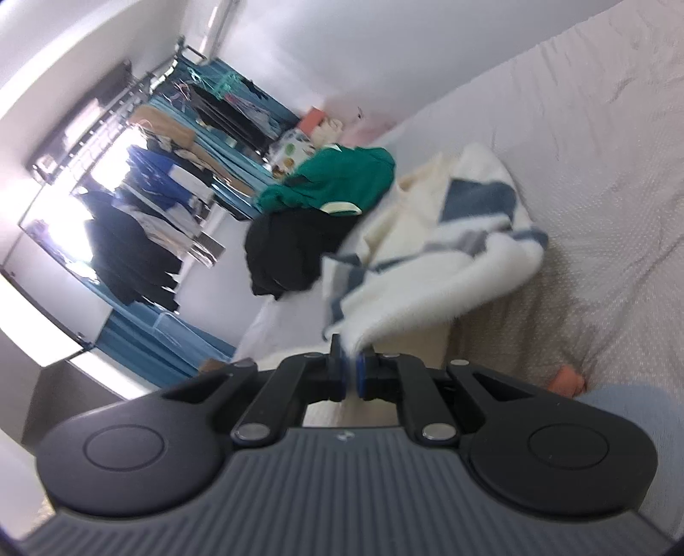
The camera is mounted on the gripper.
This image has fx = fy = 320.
**Question:** Given 4 feet, is the spot at x=358, y=216 nearer the camera than that? Yes or no?
**Answer:** Yes

**Question:** is the spot at x=259, y=108 closer than 9 feet to the camera
Yes or no?
**Answer:** Yes

**Question:** Camera distance of the spot at x=261, y=40? Report lengths in feet. Answer in a sentence.
**Answer:** The depth is 5.8 feet.

**Question:** how far away is the spot at x=127, y=170 from the camera in this shot
Report lengths in feet. Tell me briefly.
**Answer:** 5.0 feet, roughly.

**Question:** Checking: how far is the spot at x=239, y=142 from my camera right now? Report lengths in feet. Tell me briefly.
**Answer:** Close to 6.1 feet.

